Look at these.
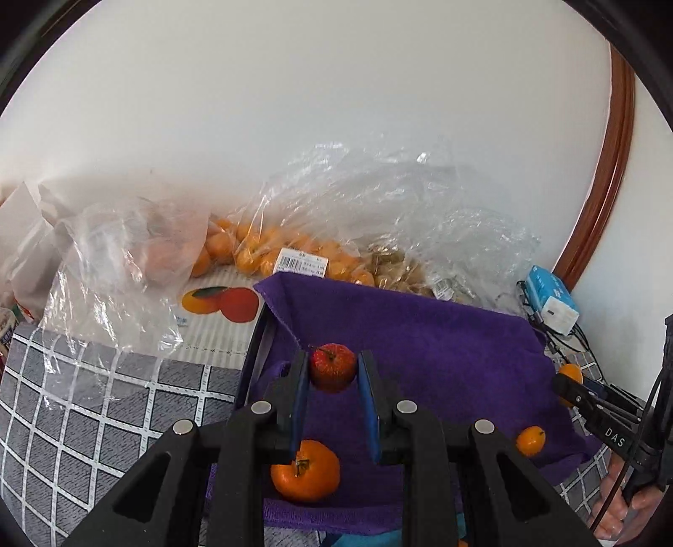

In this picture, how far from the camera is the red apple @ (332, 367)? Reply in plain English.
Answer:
The distance between the lens and the red apple @ (332, 367) is 11.2 centimeters.
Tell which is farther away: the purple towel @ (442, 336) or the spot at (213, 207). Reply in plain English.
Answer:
Of the purple towel @ (442, 336) and the spot at (213, 207), the one sitting further away is the spot at (213, 207).
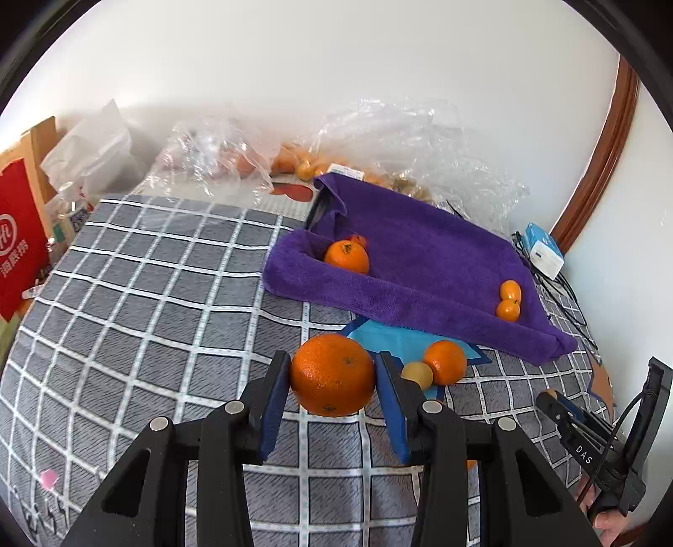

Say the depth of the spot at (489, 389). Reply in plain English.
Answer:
The z-distance from the camera to the spot at (489, 389) is 20.7 centimeters.
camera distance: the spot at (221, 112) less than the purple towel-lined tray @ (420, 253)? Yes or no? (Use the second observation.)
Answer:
no
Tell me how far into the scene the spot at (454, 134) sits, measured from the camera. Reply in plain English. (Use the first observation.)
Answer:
Seen from the camera, the spot at (454, 134) lies at a depth of 29.6 centimeters.
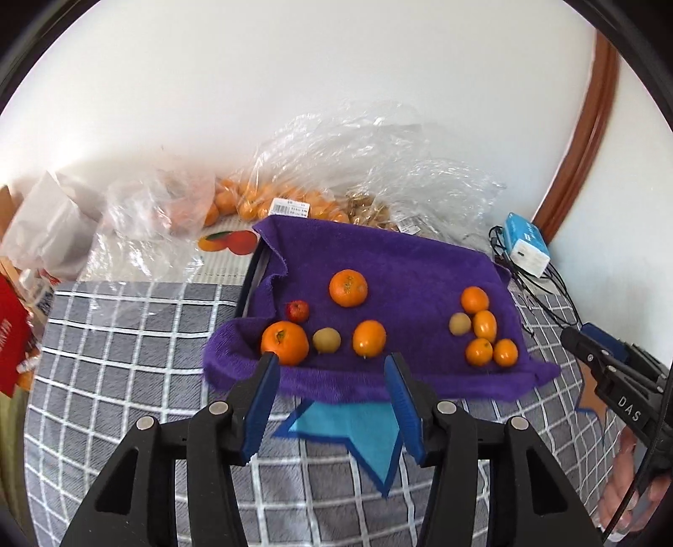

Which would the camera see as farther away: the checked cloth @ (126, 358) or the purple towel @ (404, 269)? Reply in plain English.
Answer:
Of the pair the checked cloth @ (126, 358) and the purple towel @ (404, 269), the one farther out is the purple towel.
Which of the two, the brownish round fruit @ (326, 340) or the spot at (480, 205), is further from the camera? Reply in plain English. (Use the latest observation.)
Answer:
Between the brownish round fruit @ (326, 340) and the spot at (480, 205), the one lying at greater depth is the spot at (480, 205).
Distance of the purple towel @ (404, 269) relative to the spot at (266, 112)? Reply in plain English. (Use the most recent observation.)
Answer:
The distance separating the spot at (266, 112) and the purple towel @ (404, 269) is roughly 32.3 centimeters.
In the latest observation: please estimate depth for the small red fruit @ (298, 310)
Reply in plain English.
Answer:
Looking through the camera, the small red fruit @ (298, 310) is about 24.9 centimeters away.
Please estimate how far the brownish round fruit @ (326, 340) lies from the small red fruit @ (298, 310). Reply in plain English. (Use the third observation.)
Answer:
Measured point to point, the brownish round fruit @ (326, 340) and the small red fruit @ (298, 310) are 4.1 centimeters apart.
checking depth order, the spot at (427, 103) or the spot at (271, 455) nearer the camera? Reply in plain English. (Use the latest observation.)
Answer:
Between the spot at (427, 103) and the spot at (271, 455), the one more in the foreground is the spot at (271, 455).
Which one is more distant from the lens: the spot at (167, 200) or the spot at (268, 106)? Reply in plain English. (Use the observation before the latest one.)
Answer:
Between the spot at (167, 200) and the spot at (268, 106), the greater distance from the camera belongs to the spot at (268, 106).
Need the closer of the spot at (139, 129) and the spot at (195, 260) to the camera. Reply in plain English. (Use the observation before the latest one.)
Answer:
Between the spot at (139, 129) and the spot at (195, 260), the one that comes first in depth is the spot at (195, 260).
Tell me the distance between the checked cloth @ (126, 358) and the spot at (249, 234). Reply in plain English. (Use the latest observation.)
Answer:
In the real scene, the checked cloth @ (126, 358) and the spot at (249, 234) are separated by 23.1 centimeters, point to point.
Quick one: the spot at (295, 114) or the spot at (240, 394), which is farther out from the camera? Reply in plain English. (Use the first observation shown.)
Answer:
Of the spot at (240, 394) and the spot at (295, 114), the one sitting further away is the spot at (295, 114).
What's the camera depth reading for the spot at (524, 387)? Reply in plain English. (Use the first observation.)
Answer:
The distance from the camera to the spot at (524, 387) is 23.1 centimeters.
